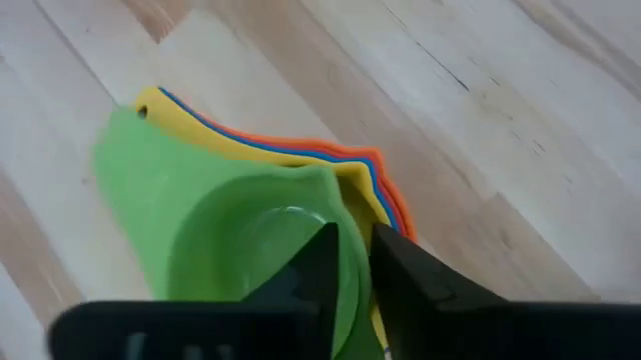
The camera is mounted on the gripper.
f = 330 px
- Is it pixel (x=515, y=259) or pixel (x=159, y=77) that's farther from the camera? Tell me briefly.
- From the camera's viewpoint, the farther of pixel (x=515, y=259) and pixel (x=159, y=77) is pixel (x=159, y=77).
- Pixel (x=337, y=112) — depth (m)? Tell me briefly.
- Pixel (x=337, y=112) lies at roughly 0.178 m from the camera.
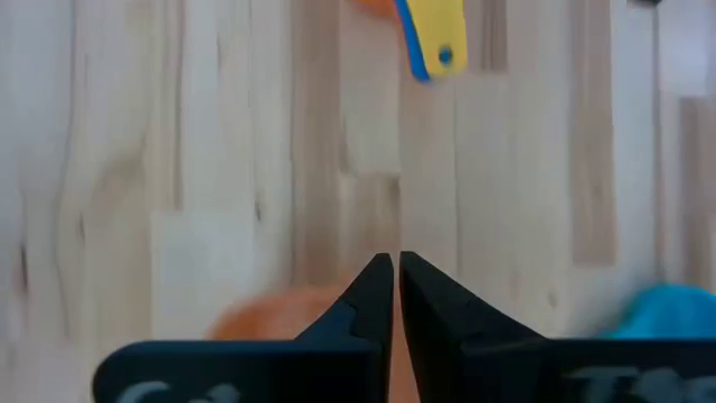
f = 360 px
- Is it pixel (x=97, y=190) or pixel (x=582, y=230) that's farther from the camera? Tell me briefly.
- From the camera's viewpoint, the farther of pixel (x=97, y=190) and pixel (x=582, y=230) is pixel (x=582, y=230).
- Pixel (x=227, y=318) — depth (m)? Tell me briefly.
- Pixel (x=227, y=318) lies at roughly 0.182 m from the camera.
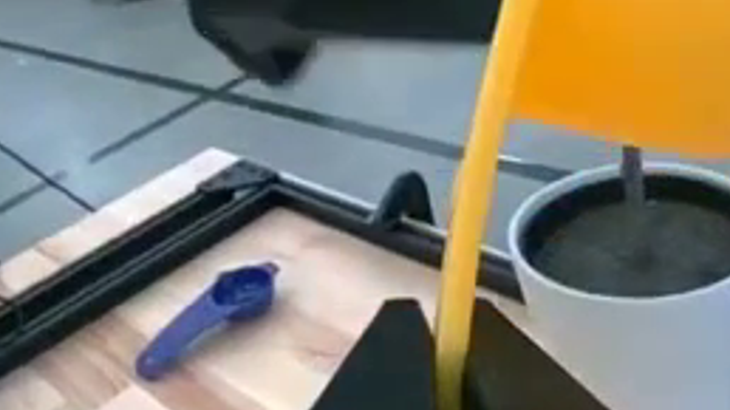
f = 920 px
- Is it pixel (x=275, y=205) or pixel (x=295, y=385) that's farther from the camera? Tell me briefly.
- From the camera's viewpoint, the farther of pixel (x=275, y=205) and pixel (x=295, y=385) is pixel (x=275, y=205).
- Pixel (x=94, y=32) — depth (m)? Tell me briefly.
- Pixel (x=94, y=32) lies at roughly 4.969 m from the camera.
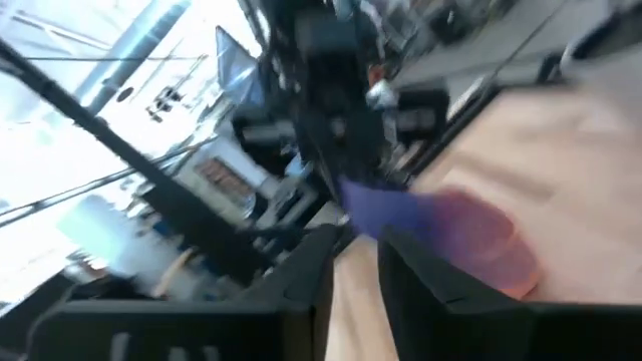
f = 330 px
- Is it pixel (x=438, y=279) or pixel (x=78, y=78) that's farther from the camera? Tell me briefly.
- From the camera's viewpoint, the farther of pixel (x=438, y=279) and pixel (x=78, y=78) is pixel (x=78, y=78).
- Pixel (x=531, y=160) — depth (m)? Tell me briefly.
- Pixel (x=531, y=160) lies at roughly 0.552 m from the camera.
